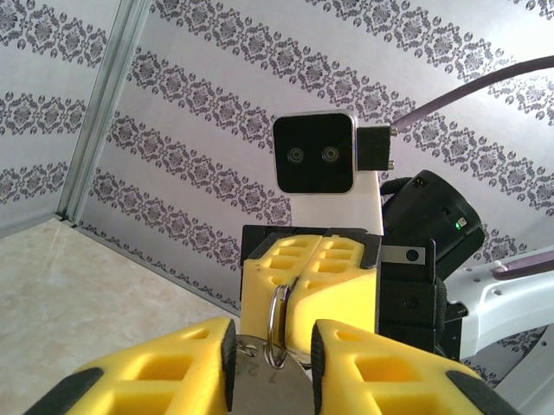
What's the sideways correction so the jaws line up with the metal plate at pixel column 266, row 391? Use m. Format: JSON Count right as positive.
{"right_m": -0.002}

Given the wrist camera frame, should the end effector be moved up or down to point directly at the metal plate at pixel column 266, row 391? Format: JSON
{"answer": "down"}

